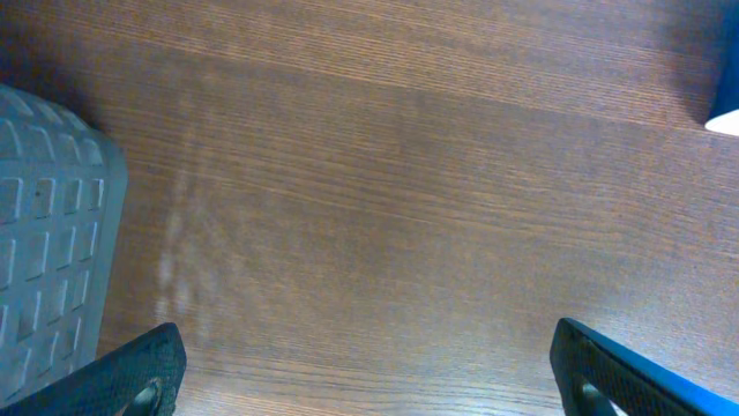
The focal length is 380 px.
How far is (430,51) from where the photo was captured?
11.84 inches

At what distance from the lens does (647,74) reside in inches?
11.74

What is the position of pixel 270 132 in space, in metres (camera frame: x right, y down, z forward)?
(-0.083, -0.063, 0.308)

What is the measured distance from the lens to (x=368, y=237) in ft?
1.027

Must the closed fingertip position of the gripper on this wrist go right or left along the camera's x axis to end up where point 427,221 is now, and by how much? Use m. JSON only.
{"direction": "right", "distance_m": 0.048}

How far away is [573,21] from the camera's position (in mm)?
296

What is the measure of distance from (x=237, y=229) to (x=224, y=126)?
0.086 metres

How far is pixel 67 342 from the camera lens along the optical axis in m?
0.270

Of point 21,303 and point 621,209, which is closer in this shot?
point 21,303

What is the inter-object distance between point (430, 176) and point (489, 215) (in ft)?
0.192

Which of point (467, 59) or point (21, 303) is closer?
point (21, 303)

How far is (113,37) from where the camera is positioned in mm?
305

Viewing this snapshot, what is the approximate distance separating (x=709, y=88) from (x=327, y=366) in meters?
0.388

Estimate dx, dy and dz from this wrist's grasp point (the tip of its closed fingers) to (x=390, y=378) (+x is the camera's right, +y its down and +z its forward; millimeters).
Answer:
(18, 112, 226)

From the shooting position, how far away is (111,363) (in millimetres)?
71

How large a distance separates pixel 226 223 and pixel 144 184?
0.077 metres

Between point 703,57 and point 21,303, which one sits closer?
point 21,303

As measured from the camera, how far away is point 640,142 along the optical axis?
0.992 ft

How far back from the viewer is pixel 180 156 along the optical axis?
0.311 m

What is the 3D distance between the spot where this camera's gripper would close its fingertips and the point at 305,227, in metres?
0.225

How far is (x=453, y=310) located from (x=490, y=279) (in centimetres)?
4.1

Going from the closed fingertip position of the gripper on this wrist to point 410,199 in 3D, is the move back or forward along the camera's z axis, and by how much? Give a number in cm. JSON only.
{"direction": "forward", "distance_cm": 21.5}

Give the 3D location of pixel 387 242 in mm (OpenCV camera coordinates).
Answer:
(14, 27, 313)

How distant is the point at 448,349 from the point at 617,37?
28.9 centimetres

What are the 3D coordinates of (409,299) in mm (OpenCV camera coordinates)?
(32, 76, 316)
